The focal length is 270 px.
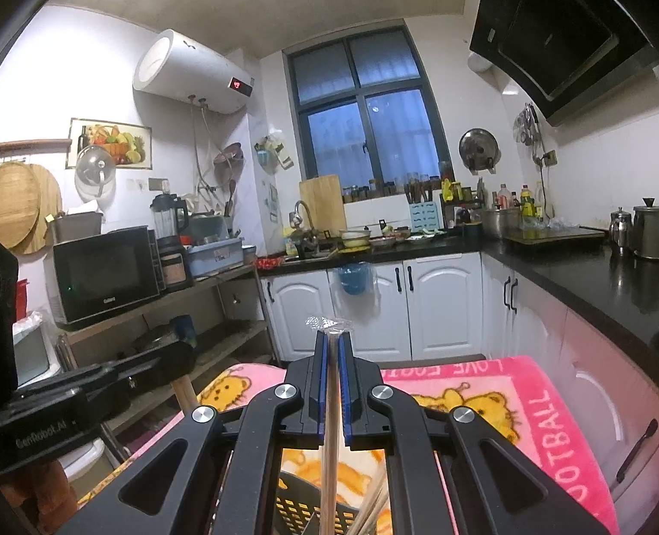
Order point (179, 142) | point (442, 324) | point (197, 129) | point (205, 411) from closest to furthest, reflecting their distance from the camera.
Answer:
point (205, 411) < point (442, 324) < point (179, 142) < point (197, 129)

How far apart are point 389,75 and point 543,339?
2154 millimetres

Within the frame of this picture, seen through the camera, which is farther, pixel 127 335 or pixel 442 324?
pixel 442 324

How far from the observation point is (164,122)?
126.3 centimetres

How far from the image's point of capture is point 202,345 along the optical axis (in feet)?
4.245

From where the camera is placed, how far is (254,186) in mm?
1778

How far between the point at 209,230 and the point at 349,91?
1555 millimetres

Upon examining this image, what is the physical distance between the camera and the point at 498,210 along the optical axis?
108.7 cm

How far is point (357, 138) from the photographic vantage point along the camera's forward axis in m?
1.916

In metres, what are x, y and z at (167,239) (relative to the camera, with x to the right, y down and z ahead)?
(-0.719, -0.128, 1.006)

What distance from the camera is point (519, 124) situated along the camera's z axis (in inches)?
47.32

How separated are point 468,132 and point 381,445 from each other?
194.3 cm

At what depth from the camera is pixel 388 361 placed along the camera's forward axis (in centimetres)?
143.9

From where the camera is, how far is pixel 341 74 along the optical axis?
1.835 metres

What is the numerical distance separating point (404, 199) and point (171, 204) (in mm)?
1459

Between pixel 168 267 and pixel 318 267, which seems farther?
pixel 318 267

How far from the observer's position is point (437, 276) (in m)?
1.251

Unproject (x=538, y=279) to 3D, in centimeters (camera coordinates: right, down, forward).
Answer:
(52.3, 2.5, 50.6)

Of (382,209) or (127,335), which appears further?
(382,209)

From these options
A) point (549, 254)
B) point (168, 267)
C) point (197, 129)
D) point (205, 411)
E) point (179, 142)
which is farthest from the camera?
point (197, 129)

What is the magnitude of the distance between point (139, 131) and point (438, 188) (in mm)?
1980

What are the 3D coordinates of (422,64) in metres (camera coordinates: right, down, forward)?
(0.714, -1.592, 1.507)

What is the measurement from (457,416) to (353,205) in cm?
189.4
